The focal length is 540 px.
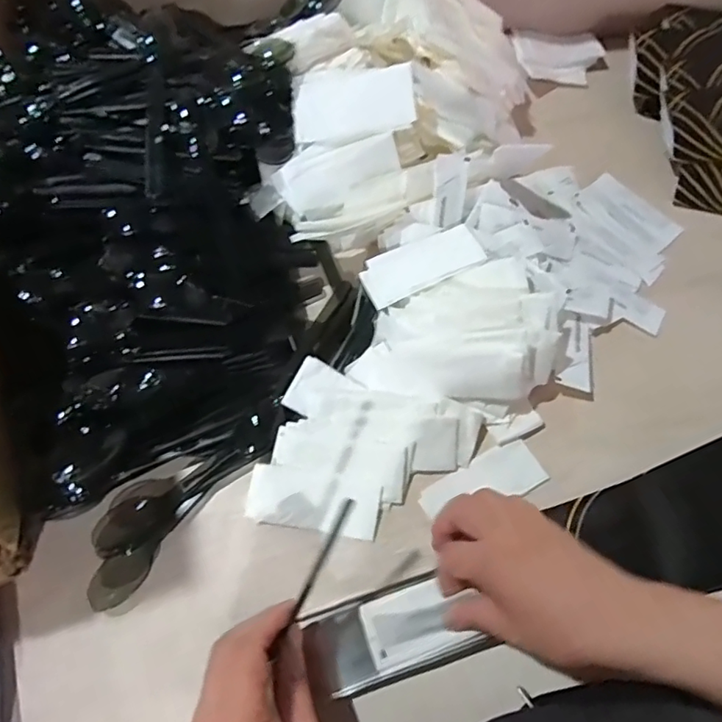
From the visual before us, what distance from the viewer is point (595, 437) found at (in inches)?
17.00

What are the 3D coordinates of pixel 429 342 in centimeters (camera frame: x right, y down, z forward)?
(5.3, -1.5, 41.7)

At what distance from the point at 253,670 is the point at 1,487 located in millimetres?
218

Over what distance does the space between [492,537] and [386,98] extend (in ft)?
1.116

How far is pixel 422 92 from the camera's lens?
450 mm

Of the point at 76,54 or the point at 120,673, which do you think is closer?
the point at 120,673

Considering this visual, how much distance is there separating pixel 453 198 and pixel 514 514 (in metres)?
0.254

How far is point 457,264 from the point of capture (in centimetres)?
42.9

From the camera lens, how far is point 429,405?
42.0 cm

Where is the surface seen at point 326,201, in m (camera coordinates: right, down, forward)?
(-0.030, -0.138, 0.465)

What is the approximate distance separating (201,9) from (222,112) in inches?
6.74

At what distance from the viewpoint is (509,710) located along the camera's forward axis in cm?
35.5

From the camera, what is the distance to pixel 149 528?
1.293 feet

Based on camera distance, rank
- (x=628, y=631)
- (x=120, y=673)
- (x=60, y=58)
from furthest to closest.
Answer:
1. (x=60, y=58)
2. (x=120, y=673)
3. (x=628, y=631)

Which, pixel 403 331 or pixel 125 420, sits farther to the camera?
pixel 403 331

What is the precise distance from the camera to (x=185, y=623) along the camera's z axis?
0.375 meters

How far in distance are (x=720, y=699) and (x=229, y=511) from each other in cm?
32.4

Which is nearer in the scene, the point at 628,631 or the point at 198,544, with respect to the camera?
the point at 628,631

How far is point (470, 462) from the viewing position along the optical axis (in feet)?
1.382

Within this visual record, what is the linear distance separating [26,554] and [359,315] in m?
0.308

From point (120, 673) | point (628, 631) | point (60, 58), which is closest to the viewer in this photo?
point (628, 631)

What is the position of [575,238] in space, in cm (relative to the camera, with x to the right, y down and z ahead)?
(19.2, -11.0, 48.4)

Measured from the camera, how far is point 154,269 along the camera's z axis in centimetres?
39.9
